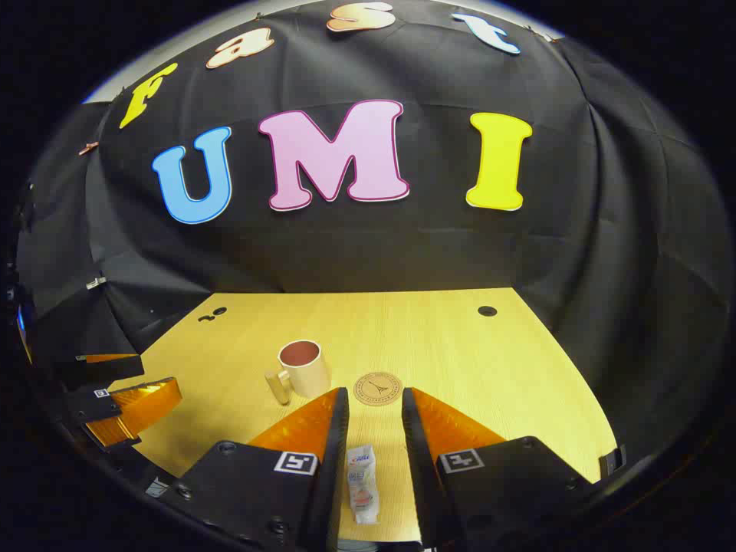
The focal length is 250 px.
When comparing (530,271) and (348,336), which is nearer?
(348,336)

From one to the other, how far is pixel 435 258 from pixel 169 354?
850 mm

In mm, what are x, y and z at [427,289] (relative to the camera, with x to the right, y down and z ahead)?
(188, 48, 769)

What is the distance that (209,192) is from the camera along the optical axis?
0.590m

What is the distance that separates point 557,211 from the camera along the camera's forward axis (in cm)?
56.3

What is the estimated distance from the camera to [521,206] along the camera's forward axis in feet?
1.909

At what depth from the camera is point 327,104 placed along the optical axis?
1.562ft

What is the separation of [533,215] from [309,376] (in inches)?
28.77

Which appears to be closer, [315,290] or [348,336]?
[348,336]

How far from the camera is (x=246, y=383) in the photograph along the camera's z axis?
0.419m

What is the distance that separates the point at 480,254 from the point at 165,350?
100.5 centimetres

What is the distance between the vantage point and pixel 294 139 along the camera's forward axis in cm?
52.9

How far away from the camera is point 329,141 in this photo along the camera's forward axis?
1.754ft

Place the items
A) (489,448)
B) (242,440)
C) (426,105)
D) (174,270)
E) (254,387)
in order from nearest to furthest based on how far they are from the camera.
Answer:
(489,448)
(242,440)
(254,387)
(426,105)
(174,270)

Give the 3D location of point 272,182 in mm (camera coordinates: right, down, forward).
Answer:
(-258, -290, 592)

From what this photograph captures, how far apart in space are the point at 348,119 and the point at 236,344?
706 millimetres

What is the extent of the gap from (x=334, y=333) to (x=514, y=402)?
438 mm

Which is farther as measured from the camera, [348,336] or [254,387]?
[348,336]

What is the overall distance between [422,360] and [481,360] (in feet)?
0.406

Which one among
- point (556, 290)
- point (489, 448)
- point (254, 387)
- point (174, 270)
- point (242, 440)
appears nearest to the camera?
point (489, 448)

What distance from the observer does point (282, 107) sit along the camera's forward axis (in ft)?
1.554

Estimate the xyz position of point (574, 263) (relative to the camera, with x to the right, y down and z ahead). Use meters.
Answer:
(0.663, -0.053, 0.591)

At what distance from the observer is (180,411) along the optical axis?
0.318m
